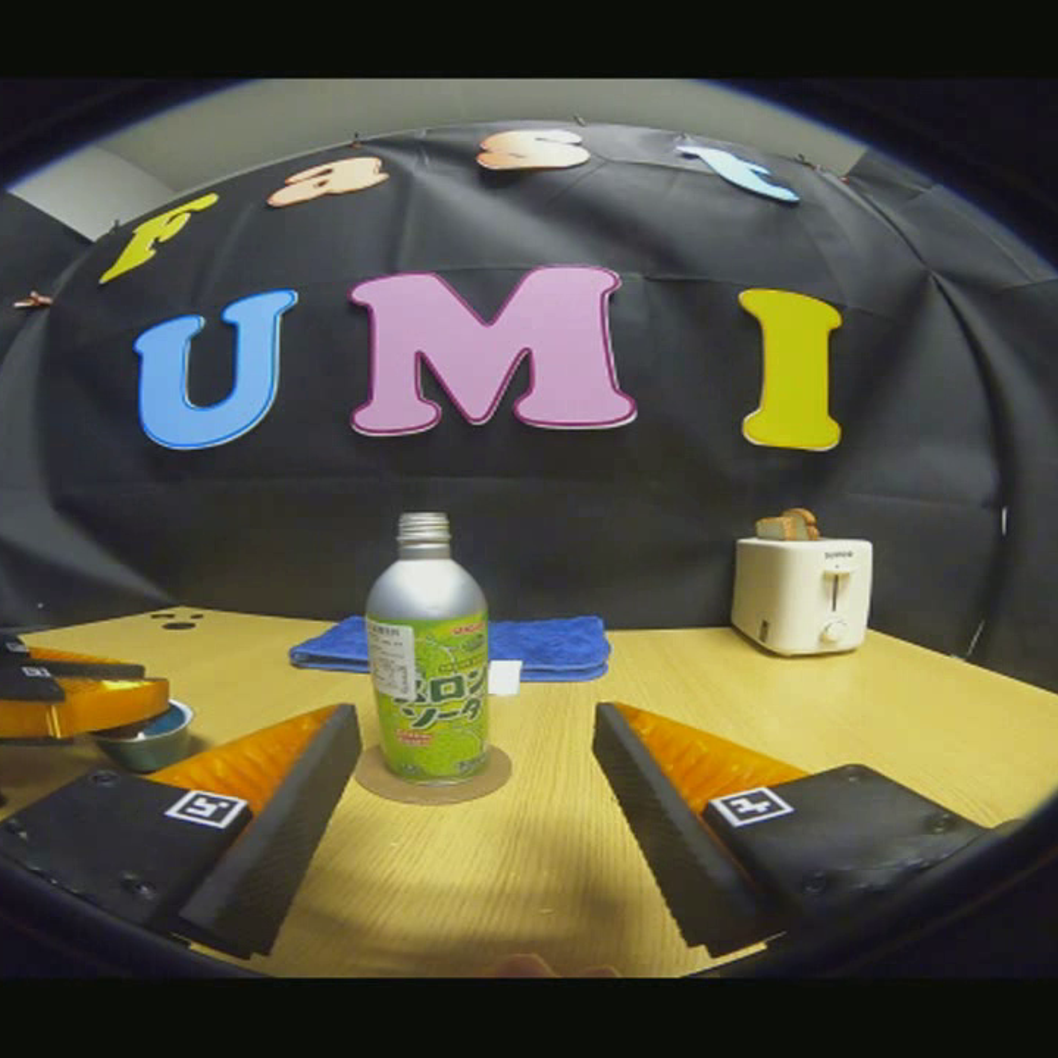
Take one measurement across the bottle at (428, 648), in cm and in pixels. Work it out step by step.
Actual size ≈ 6.6 cm
Opposite edges: (367, 651), (488, 647)
Apparent size = √((488 - 367)² + (651 - 647)²) = 121 px
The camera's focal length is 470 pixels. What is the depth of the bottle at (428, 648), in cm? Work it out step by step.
Depth = focal length × actual size / apparent size = 470 × 6.6 / 121 = 25.6 cm
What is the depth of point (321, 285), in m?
0.572
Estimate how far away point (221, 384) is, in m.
0.591
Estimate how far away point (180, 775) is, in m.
0.086
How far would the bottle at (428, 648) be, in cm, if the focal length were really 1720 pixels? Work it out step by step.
Depth = focal length × actual size / apparent size = 1720 × 6.6 / 121 = 93.8 cm
